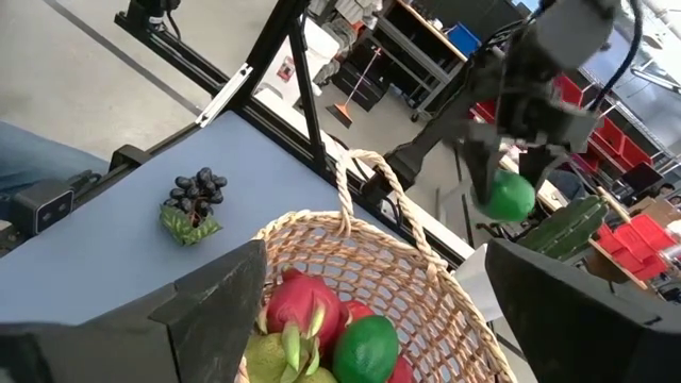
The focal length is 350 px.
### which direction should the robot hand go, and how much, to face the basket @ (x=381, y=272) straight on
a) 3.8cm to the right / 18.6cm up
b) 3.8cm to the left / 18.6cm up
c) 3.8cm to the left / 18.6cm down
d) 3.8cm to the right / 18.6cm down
d

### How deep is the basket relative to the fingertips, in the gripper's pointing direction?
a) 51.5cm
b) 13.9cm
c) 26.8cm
c

